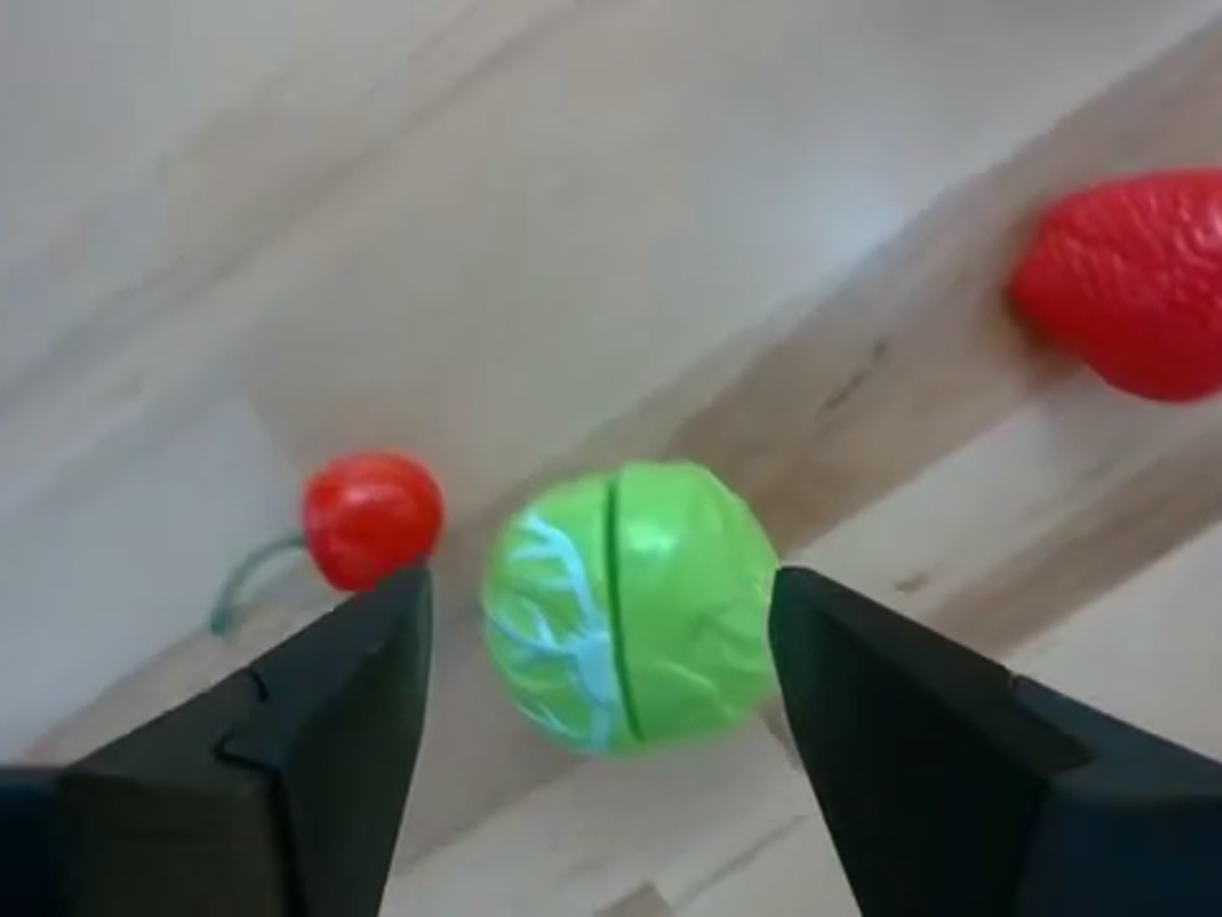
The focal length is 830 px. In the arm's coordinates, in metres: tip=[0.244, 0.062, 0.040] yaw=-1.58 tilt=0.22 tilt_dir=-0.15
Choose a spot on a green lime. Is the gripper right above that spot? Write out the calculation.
Green lime: at (630, 607)
Spot straight below the gripper: (604, 570)
Error right in the image ≈ 0.004 m
Error up in the image ≈ -0.005 m
Image right, in the arm's axes = (cos(yaw), sin(yaw)) = (cos(-1.58), sin(-1.58)) = (-0.009, -1.000)
Image up, in the arm's axes = (-sin(yaw), cos(yaw)) = (1.000, -0.009)
Move = error right × image right + error up × image up = 0.004 × (-0.009, -1.000) + (-0.005) × (1.000, -0.009) = (-0.005, -0.004) m
Goal = tip + move = (0.244, 0.062) + (-0.005, -0.004) = (0.239, 0.058) m
Distance to move = √((-0.005)² + (-0.004)²) = 0.006 m
Lined up (within 0.02 m)? 0.006 < 0.02, so yes
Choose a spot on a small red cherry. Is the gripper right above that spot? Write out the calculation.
Small red cherry: at (370, 518)
Spot straight below the gripper: (604, 570)
Error right in the image ≈ -0.040 m
Error up in the image ≈ 0.006 m
Image right, in the arm's axes = (cos(yaw), sin(yaw)) = (cos(-1.58), sin(-1.58)) = (-0.009, -1.000)
Image up, in the arm's axes = (-sin(yaw), cos(yaw)) = (1.000, -0.009)
Move = error right × image right + error up × image up = -0.040 × (-0.009, -1.000) + 0.006 × (1.000, -0.009) = (0.006, 0.040) m
Goal = tip + move = (0.244, 0.062) + (0.006, 0.040) = (0.250, 0.102) m
Distance to move = √(0.006² + 0.040²) = 0.040 m
Lined up (within 0.02 m)? 0.040 ≥ 0.02, so no
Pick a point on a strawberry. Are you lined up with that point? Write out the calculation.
Strawberry: at (1174, 276)
Spot straight below the gripper: (604, 570)
Error right in the image ≈ 0.091 m
Error up in the image ≈ 0.047 m
Image right, in the arm's axes = (cos(yaw), sin(yaw)) = (cos(-1.58), sin(-1.58)) = (-0.009, -1.000)
Image up, in the arm's axes = (-sin(yaw), cos(yaw)) = (1.000, -0.009)
Move = error right × image right + error up × image up = 0.091 × (-0.009, -1.000) + 0.047 × (1.000, -0.009) = (0.046, -0.091) m
Goal = tip + move = (0.244, 0.062) + (0.046, -0.091) = (0.290, -0.029) m
Distance to move = √(0.046² + (-0.091)²) = 0.102 m
Lined up (within 0.02 m)? 0.102 ≥ 0.02, so no
